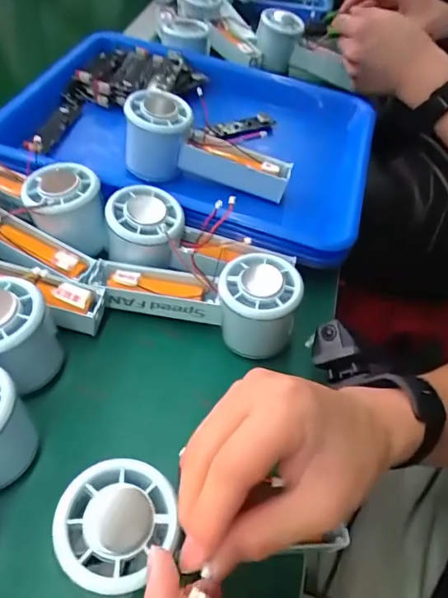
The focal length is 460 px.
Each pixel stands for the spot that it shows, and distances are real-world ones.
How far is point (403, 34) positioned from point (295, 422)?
46.3 centimetres

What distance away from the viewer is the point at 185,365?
33.8 centimetres

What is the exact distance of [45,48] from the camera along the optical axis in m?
1.16

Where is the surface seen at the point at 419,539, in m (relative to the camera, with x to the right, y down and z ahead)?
(0.180, 0.221, 0.420)

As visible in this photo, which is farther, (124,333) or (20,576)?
(124,333)

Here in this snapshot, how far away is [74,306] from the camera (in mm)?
315

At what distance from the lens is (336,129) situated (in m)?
0.52

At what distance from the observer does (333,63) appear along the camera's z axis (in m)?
0.57

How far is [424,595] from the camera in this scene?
39.0cm

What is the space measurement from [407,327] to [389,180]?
0.24 metres

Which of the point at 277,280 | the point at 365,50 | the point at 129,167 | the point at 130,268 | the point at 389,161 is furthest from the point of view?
the point at 389,161

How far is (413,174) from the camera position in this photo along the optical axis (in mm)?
580

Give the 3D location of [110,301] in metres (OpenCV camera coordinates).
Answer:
(-0.085, 0.002, 0.342)

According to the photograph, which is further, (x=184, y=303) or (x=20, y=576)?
(x=184, y=303)

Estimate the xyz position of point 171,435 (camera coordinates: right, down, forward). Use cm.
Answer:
(-3.6, 9.3, 31.3)

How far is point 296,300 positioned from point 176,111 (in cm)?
20.0

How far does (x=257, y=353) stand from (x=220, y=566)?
6.46 inches

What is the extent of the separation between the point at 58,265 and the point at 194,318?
0.11m

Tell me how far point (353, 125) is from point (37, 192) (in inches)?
14.15

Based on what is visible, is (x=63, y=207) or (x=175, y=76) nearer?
(x=63, y=207)

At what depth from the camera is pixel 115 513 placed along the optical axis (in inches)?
8.23

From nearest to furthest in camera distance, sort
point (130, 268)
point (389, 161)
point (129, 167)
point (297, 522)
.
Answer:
point (297, 522), point (130, 268), point (129, 167), point (389, 161)

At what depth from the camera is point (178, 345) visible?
343mm
